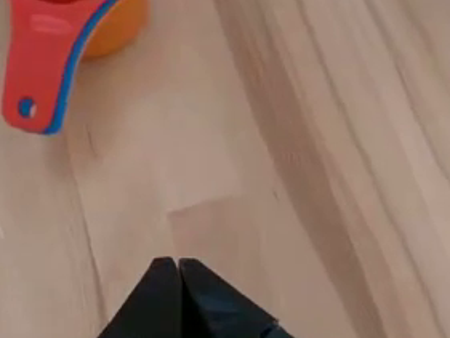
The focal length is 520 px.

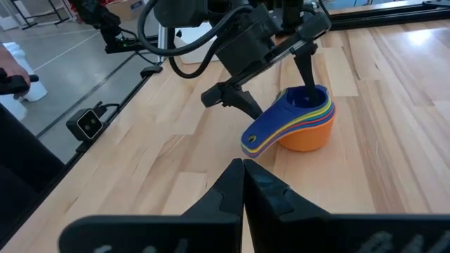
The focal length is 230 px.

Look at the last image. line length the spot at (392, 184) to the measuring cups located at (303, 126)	12 cm
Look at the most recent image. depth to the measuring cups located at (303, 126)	28 cm
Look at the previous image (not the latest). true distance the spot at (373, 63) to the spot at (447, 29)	5 cm
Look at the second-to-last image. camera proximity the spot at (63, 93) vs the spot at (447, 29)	the spot at (63, 93)
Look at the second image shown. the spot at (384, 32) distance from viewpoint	55 cm
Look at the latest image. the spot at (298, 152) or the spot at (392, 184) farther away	the spot at (298, 152)
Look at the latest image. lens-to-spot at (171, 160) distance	35 cm
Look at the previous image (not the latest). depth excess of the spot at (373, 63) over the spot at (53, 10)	7 cm
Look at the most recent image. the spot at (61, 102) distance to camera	241 cm
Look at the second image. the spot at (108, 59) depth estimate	314 cm
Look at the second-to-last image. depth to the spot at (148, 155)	31 cm
